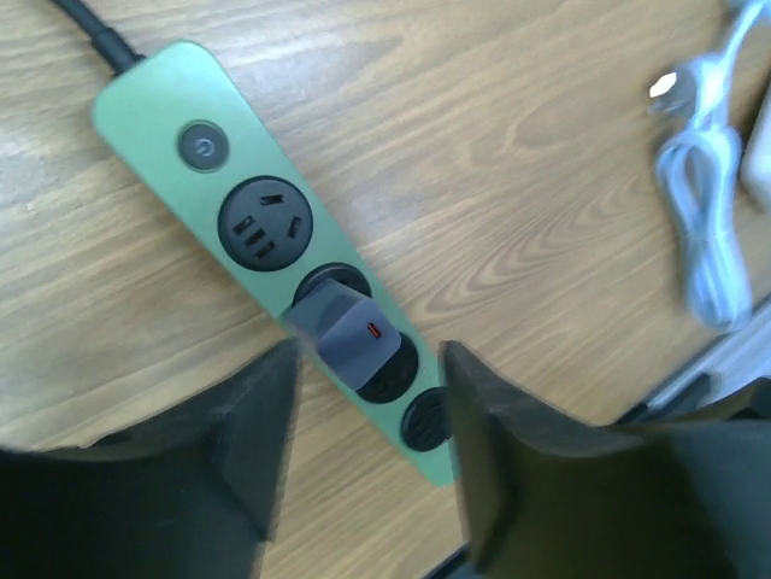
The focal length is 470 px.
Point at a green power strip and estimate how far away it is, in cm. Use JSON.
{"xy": [147, 106], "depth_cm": 15.2}
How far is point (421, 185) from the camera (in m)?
0.246
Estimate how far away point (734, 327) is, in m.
0.377
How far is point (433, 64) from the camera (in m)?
0.232
